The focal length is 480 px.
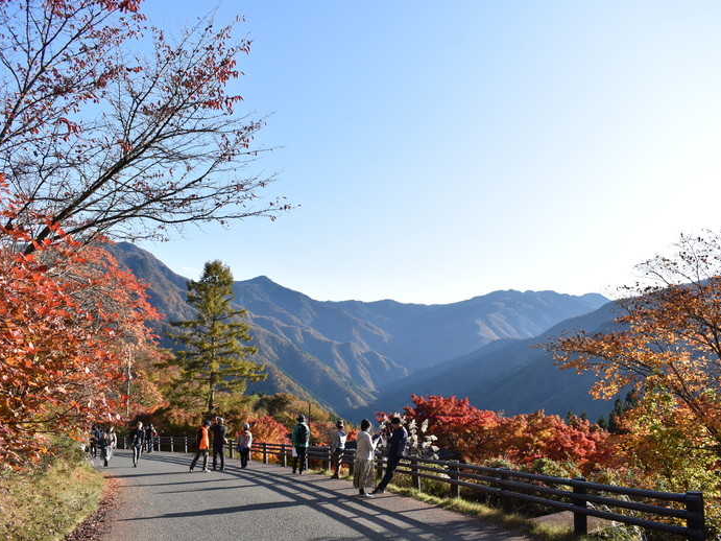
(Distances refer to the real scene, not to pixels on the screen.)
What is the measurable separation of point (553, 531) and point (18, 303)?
7.46 meters

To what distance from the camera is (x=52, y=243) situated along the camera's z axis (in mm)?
5962

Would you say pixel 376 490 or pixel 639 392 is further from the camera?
pixel 639 392

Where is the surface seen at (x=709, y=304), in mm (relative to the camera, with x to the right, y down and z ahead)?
(8256, 805, 11416)

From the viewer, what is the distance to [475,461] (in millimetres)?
23053

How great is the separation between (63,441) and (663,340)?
16001 mm

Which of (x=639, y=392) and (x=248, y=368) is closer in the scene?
(x=639, y=392)

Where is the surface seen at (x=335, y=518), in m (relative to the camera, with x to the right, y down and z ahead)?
(-0.44, 4.36, 8.43)

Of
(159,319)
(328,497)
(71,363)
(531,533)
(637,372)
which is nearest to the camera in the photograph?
(71,363)

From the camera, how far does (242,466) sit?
57.8 ft

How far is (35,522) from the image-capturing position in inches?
293

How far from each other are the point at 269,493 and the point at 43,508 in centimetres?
472

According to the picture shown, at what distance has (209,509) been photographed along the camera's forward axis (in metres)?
9.50

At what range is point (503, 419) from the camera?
85.7ft

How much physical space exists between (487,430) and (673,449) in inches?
544

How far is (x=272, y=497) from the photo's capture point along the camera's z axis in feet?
35.2

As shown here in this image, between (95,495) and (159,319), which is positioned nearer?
(95,495)

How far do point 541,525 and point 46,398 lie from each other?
700 centimetres

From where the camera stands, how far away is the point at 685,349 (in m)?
14.6

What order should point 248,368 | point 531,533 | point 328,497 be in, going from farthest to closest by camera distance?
point 248,368, point 328,497, point 531,533

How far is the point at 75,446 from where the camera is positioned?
12488 mm

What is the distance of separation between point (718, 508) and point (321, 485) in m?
8.63

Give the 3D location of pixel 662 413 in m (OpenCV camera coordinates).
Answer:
(8.48, 4.01, 13.53)
